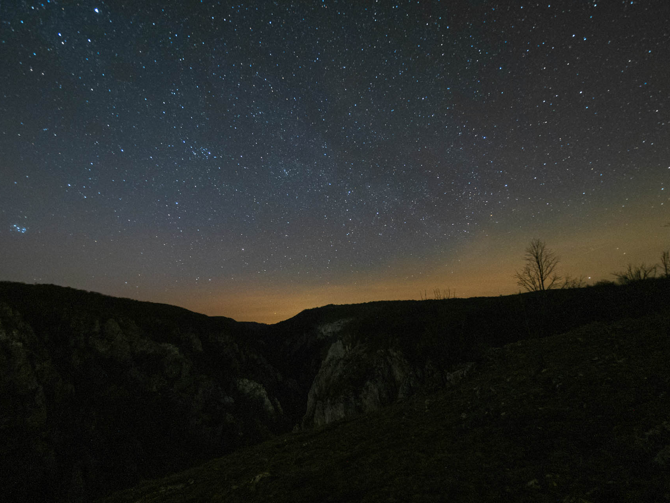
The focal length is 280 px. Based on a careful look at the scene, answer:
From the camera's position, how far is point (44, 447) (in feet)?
82.2

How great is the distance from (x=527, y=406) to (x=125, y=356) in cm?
4233

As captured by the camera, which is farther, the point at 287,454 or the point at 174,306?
the point at 174,306

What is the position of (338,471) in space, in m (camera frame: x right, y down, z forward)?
(0.11, 5.02, 6.30)

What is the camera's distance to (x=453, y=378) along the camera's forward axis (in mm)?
13262

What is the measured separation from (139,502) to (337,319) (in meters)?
63.6

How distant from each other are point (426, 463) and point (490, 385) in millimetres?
5509

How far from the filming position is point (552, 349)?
11.6 m

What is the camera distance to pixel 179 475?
9.80 m

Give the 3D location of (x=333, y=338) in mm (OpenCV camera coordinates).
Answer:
(-32, 20723, 65362)

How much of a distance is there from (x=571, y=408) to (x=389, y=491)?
16.4 ft

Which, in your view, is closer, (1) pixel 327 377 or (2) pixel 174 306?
(1) pixel 327 377

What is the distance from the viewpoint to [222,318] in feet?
207

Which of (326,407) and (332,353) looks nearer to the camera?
(326,407)

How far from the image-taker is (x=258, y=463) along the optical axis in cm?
838

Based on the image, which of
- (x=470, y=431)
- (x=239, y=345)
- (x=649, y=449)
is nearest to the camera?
(x=649, y=449)

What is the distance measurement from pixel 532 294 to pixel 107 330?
5266 centimetres

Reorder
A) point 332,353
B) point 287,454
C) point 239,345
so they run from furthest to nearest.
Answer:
point 239,345 → point 332,353 → point 287,454

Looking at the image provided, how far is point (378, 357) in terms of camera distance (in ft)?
78.5

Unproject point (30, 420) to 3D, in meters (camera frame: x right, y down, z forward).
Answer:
(-26.42, 14.83, 25.48)

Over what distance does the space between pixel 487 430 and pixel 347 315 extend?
63.7 m

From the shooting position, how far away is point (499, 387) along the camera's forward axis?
30.4ft

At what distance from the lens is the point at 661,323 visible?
10.7 meters
